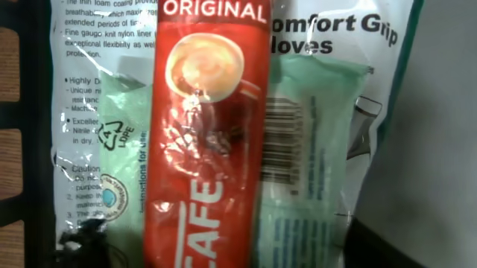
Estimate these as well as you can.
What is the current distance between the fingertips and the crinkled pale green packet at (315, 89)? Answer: Around 0.060 m
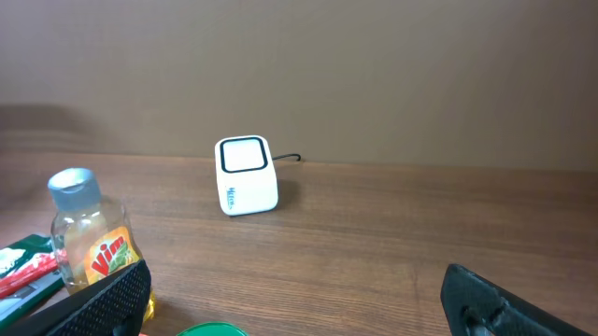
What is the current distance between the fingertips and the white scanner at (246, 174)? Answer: Around 0.382 m
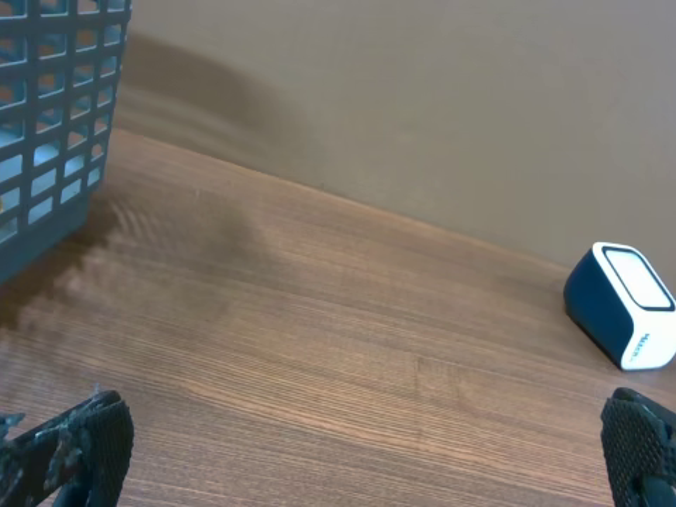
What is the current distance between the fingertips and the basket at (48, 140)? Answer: Around 0.304 m
